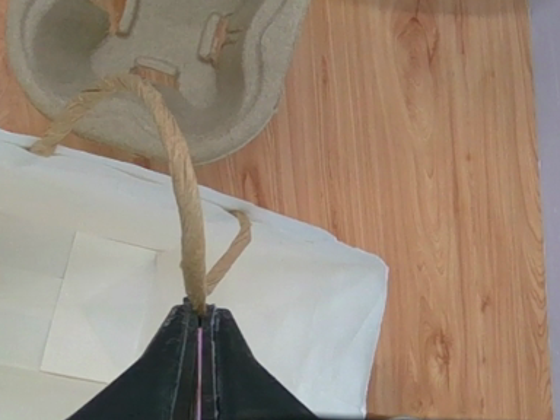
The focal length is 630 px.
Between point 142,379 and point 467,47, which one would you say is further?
point 467,47

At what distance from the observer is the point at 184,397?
0.089 meters

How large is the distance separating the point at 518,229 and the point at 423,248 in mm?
127

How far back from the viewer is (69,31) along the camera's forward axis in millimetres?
234

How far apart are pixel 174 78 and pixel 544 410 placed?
621 mm

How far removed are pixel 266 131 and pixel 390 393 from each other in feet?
0.895

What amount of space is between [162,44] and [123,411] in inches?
7.87

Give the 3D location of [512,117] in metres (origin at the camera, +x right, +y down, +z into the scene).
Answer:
(0.236, -0.094, 0.688)

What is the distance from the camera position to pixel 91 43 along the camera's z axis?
0.809ft

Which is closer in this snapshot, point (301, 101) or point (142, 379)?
point (142, 379)

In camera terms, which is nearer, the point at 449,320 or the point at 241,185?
the point at 241,185

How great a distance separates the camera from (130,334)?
0.472 metres

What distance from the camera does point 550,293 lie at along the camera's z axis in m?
0.702

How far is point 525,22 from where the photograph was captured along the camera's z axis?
69.9cm

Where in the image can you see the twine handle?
[188, 207]

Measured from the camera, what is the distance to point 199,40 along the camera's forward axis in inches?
10.04

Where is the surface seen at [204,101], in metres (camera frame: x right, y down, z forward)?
(-0.030, -0.042, 0.245)

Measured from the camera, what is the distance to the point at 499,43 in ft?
2.230
